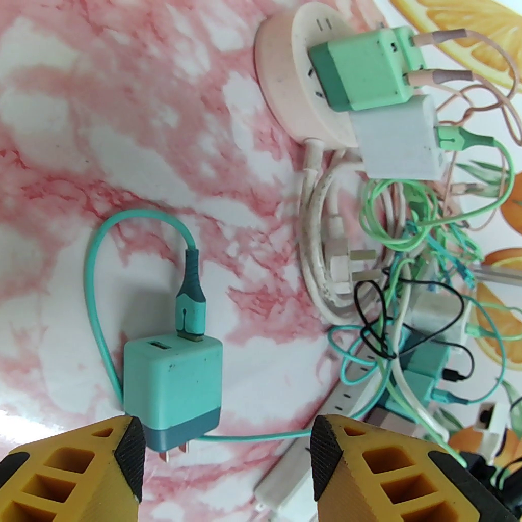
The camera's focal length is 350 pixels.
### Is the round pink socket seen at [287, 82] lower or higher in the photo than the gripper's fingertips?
In the photo, the round pink socket seen at [287, 82] appears higher than the gripper's fingertips.

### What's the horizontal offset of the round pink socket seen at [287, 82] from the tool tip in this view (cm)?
Looks like 4.3 cm right.

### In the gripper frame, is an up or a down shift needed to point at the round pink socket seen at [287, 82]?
The gripper should go up.

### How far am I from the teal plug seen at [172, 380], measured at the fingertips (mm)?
Something like 39 mm.

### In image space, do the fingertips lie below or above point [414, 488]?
The fingertips appear above point [414, 488] in the image.

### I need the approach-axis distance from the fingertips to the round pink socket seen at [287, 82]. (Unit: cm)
About 12.4 cm, forward only.

